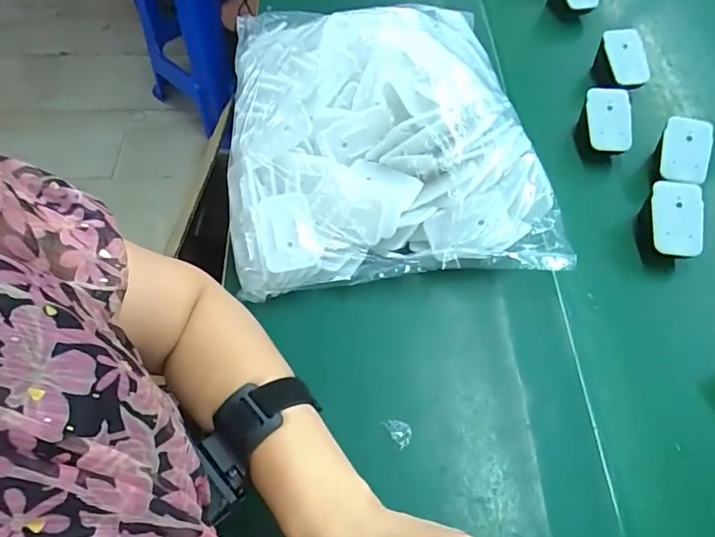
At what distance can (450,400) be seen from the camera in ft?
1.269

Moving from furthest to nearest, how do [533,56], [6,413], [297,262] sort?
[533,56]
[297,262]
[6,413]

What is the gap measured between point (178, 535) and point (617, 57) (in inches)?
22.72

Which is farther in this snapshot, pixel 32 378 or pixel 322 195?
pixel 322 195

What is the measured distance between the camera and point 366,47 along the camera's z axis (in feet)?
1.497

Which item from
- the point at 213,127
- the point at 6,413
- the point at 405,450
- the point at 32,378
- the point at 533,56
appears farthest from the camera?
the point at 213,127

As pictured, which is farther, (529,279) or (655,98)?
(655,98)

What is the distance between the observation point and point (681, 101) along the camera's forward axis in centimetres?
55.0

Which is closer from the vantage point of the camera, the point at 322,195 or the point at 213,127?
the point at 322,195

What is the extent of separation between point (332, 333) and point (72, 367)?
24.4 centimetres

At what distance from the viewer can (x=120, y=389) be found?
0.671ft

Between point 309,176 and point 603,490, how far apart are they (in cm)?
33.5

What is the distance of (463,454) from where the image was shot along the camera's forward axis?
0.366m

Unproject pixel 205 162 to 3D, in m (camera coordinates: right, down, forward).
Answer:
(-0.413, -0.286, 1.383)

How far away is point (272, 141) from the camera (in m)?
0.428

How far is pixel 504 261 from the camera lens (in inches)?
16.48

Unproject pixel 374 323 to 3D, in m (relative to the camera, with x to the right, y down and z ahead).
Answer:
(0.015, 0.047, 0.421)

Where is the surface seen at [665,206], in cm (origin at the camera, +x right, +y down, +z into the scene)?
(26.6, -5.2, 44.1)

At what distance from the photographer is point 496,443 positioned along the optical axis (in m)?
0.368

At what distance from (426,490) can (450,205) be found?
22.4cm

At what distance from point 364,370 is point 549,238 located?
0.190 meters

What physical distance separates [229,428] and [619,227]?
40.0 centimetres

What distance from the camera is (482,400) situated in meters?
0.384
